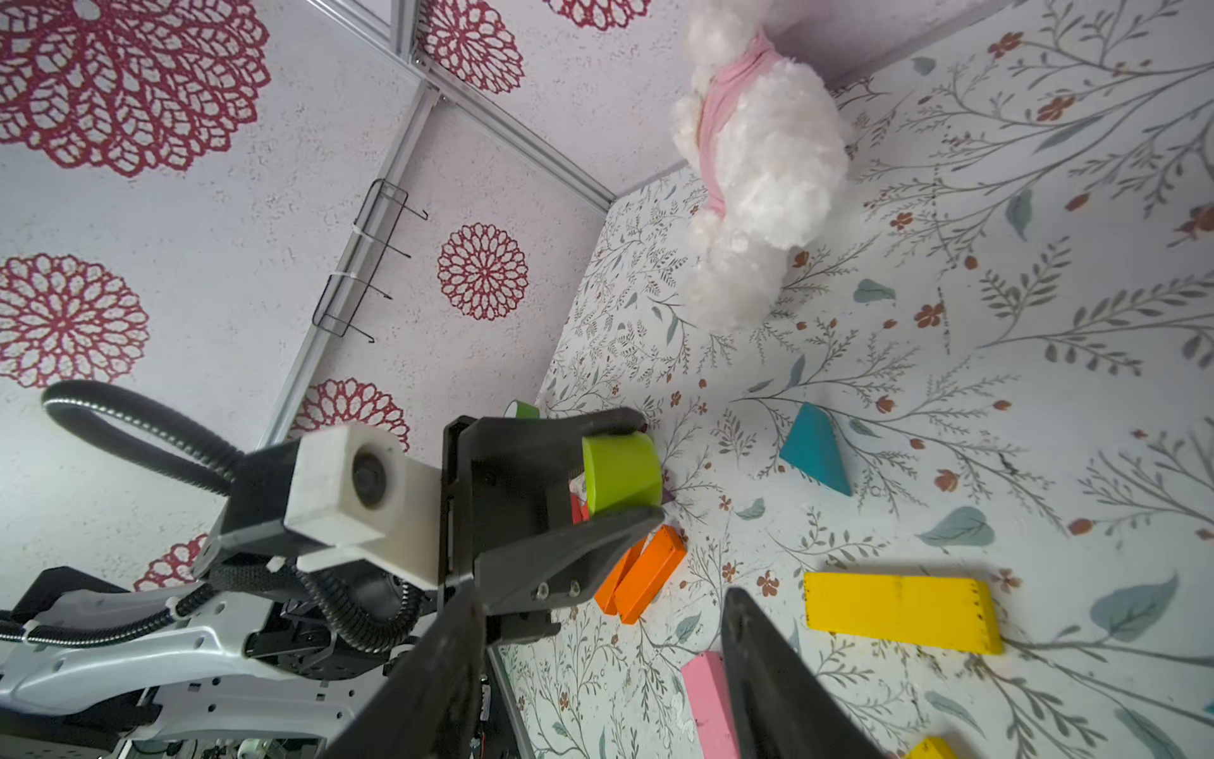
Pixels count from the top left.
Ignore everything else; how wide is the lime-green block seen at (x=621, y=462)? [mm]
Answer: Around 31 millimetres across.
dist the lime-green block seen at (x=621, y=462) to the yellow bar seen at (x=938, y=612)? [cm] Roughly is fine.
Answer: About 18 centimetres apart.
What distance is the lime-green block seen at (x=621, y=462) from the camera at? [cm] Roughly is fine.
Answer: 17 centimetres, roughly.
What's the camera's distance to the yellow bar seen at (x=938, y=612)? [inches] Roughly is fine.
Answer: Roughly 8 inches from the viewpoint.
